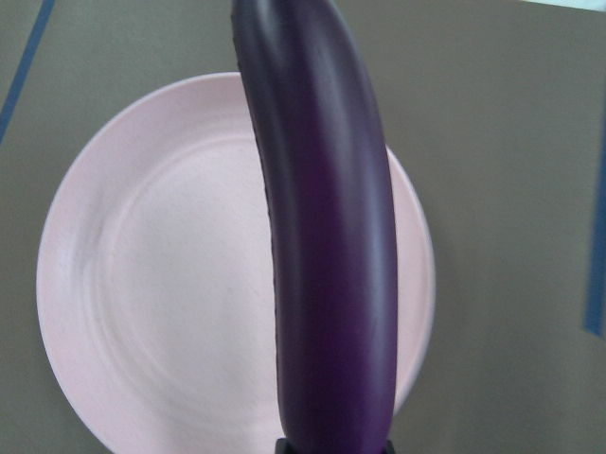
**Question:** The point at (147, 30) or the point at (339, 165): which one is nearer the camera? Tell me briefly.
**Answer:** The point at (339, 165) is nearer the lens.

**Question:** Could you tell me how far apart the point at (433, 430) and the point at (45, 421) really are? Tell me briefly.
**Answer:** That's roughly 233 mm.

**Question:** Give me the range from the camera to the point at (79, 242). Tell me briefly.
**Answer:** Maybe 277 mm.

**Question:** Estimate the camera's range to the point at (347, 409). Tell me briefly.
**Answer:** Approximately 103 mm.

**Question:** Tell me the distance between the camera and the point at (45, 421). Tell me briefly.
**Answer:** 273 mm or so.

**Question:** The point at (433, 430) vs the point at (311, 115): how much deeper into the scene is the first? Tell me briefly.
**Answer:** by 141 mm

